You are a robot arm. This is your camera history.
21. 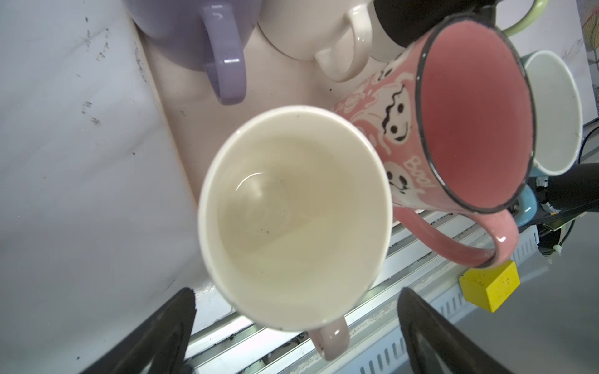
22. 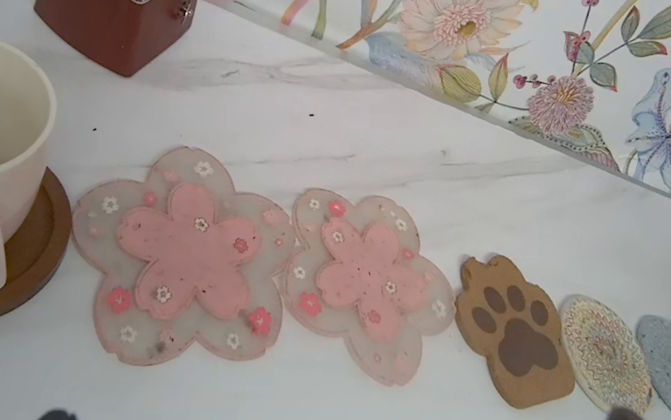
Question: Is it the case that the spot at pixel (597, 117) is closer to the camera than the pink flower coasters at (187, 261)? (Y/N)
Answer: N

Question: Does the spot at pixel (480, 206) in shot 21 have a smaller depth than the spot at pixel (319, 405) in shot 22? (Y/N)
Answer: Y

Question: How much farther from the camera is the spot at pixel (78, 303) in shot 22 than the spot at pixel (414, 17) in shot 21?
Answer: 165 millimeters

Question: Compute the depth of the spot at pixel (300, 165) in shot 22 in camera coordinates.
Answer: approx. 466 millimeters

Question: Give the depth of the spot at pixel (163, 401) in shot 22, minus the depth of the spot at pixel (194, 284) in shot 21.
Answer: 164 millimeters

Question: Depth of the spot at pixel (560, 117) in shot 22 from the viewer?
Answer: approx. 705 millimeters

